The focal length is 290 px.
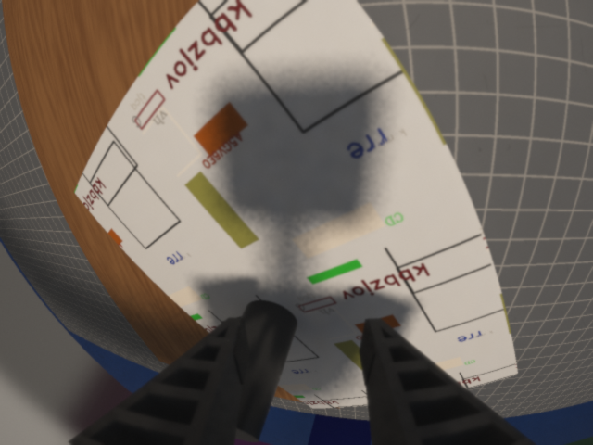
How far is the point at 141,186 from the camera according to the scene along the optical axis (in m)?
0.118

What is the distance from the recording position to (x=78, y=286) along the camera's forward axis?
0.880 ft

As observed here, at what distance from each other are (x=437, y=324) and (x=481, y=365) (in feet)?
0.184

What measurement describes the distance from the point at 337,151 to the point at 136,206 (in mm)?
99

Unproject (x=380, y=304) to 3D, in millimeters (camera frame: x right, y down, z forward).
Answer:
(37, 36, 121)

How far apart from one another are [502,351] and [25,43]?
345 mm

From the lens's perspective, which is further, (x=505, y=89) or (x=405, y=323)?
(x=405, y=323)

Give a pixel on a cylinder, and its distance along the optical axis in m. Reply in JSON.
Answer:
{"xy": [263, 363], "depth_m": 0.113}

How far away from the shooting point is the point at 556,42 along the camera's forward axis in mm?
59

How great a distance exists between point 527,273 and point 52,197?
33.1 centimetres

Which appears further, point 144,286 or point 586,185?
point 144,286

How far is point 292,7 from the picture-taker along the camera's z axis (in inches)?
2.58

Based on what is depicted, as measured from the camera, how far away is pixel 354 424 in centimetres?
106.8

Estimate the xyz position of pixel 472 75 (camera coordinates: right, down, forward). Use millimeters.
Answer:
(60, -50, 78)

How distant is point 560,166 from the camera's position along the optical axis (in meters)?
0.083

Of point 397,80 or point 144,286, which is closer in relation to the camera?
point 397,80

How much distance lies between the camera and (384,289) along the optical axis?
0.115 meters

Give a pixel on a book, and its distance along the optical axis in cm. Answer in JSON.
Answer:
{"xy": [300, 193], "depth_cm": 10.0}

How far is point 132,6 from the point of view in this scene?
0.088 metres
